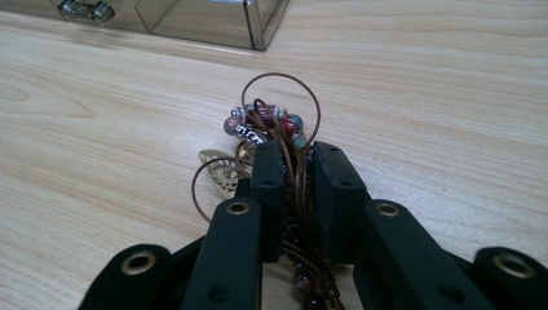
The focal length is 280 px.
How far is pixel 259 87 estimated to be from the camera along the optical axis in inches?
5.71

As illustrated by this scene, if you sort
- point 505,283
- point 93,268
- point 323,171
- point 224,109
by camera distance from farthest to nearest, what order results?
1. point 224,109
2. point 93,268
3. point 323,171
4. point 505,283

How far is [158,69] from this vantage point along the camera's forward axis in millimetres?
160

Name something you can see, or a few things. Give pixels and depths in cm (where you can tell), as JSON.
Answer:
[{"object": "gold charm", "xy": [222, 171], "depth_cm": 10.5}, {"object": "beaded bracelet", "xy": [272, 127]}]

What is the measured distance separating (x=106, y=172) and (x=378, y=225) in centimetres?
11.9

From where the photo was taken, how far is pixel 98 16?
0.17 meters

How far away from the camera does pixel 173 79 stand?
154mm

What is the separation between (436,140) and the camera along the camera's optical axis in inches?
4.70

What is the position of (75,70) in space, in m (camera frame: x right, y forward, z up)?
(-0.119, 0.168, 0.051)

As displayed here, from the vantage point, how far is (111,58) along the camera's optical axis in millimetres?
170

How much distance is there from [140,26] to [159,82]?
51 millimetres

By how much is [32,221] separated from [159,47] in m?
0.11

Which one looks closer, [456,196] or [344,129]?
[456,196]

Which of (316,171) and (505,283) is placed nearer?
(505,283)

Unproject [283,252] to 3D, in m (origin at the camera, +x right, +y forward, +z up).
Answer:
(0.003, 0.086, -0.030)

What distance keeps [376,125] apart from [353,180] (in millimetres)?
61

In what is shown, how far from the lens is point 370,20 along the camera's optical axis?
0.536 ft

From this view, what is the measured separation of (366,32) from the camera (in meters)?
0.16
